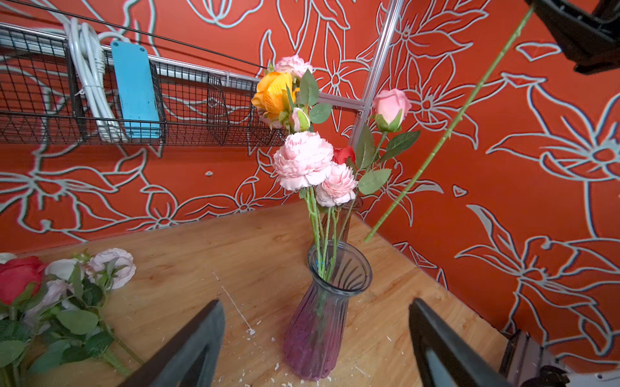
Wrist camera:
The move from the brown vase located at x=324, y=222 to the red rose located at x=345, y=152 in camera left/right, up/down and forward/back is 3.9 cm to the right, 11.4 cm up and 1.6 cm forward.
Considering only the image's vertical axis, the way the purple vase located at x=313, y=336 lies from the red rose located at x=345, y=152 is down.
